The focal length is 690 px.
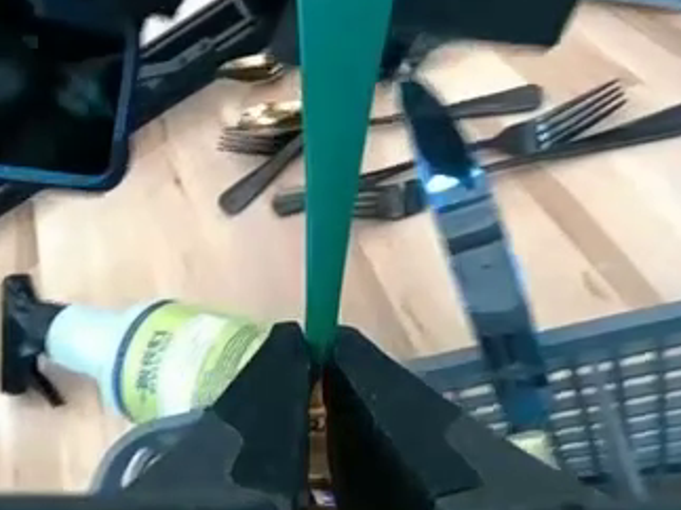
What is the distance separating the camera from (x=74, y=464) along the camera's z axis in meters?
0.384

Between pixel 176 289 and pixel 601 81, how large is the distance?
0.280m

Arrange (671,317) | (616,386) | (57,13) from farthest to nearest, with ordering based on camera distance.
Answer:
(616,386), (671,317), (57,13)

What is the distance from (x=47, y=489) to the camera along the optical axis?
1.318 feet

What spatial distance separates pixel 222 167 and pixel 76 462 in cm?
21.7

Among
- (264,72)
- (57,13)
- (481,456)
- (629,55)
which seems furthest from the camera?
(264,72)

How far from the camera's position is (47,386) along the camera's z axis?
0.410 meters

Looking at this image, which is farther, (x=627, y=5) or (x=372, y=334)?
(x=627, y=5)

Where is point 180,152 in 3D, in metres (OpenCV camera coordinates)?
(-0.121, -0.077, 0.504)

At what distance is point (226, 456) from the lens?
0.064 meters

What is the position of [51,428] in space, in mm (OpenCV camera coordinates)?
(-178, 107, 405)

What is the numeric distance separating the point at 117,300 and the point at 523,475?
1.361 feet

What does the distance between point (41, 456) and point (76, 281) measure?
0.126 metres

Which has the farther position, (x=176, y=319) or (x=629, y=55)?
(x=629, y=55)

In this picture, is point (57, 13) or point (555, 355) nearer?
point (57, 13)

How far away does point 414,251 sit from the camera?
38.5cm

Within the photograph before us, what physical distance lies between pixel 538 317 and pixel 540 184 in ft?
0.258

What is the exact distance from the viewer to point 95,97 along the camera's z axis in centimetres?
16.0

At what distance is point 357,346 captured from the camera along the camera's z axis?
0.097 metres

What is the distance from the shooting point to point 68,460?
38.8 cm

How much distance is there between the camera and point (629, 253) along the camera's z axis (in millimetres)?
343

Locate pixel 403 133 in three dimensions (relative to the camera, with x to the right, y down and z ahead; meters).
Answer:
(0.038, -0.076, 0.433)

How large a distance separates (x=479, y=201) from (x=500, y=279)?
0.062 ft
